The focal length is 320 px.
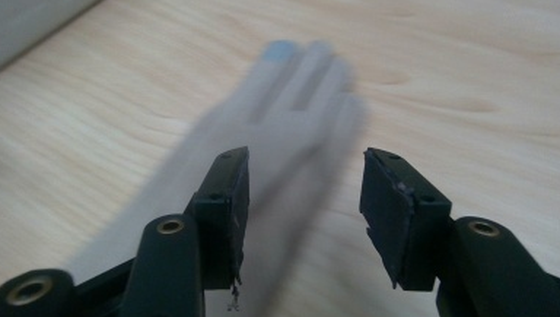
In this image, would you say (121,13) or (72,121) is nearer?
(72,121)

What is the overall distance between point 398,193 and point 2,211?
190 mm

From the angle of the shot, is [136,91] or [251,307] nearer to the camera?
[251,307]

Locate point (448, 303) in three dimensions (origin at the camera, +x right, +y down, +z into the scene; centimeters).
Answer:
(3.6, 3.1, 6.8)

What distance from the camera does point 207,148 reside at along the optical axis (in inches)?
6.86

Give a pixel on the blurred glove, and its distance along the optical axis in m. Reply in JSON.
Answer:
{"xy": [288, 110], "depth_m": 0.186}

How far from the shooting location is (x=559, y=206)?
14.9cm

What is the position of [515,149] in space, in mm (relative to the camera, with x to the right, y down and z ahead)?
(123, -5, 166)

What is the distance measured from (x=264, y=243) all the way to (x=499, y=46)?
0.650 ft

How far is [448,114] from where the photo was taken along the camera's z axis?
0.180m

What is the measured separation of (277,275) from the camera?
0.451ft

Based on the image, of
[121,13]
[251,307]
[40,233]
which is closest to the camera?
[251,307]

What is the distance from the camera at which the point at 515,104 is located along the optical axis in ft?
0.597

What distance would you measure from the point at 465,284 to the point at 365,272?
0.264 feet

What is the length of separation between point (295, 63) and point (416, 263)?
6.23 inches

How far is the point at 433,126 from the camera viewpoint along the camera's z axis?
0.176 m

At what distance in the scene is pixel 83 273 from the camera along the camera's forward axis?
13.9 cm

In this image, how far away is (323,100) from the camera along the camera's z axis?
0.190 meters
